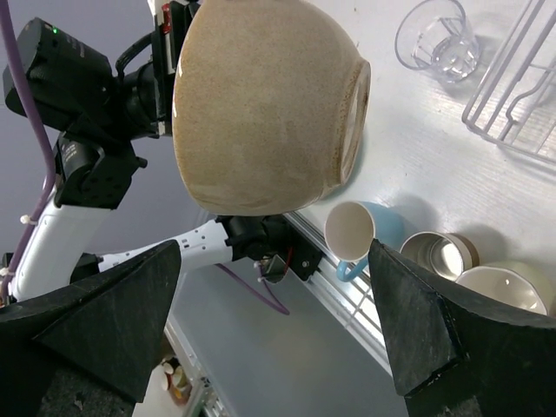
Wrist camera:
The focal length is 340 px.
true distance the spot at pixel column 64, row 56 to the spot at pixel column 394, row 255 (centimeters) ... 27.2
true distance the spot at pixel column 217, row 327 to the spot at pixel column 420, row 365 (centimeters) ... 82.2
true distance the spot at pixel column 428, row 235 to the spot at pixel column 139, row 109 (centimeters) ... 34.3
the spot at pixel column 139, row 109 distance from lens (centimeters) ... 28.2
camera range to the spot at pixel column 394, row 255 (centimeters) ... 12.1
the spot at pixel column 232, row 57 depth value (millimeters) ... 127
